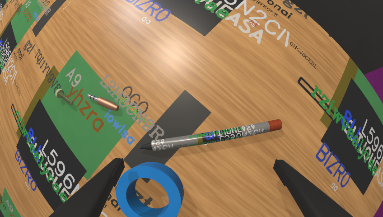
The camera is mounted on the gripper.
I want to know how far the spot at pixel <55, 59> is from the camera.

15.3 cm

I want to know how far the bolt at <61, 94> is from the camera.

13.9 cm

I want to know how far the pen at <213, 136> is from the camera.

12.4 cm

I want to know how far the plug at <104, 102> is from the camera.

13.4 cm

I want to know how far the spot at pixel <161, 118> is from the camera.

13.7 cm

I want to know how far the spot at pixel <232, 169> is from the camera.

12.8 cm

